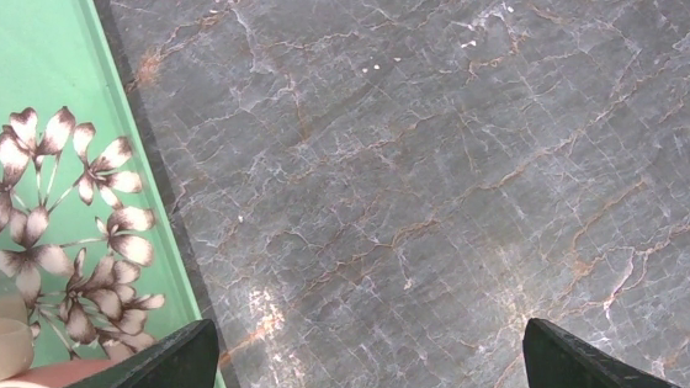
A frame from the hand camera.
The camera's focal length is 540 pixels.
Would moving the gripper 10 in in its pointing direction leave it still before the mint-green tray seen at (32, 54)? no
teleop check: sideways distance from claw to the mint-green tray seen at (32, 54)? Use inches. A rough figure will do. left: 8
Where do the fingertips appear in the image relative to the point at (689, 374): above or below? above
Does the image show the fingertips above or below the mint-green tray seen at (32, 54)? below
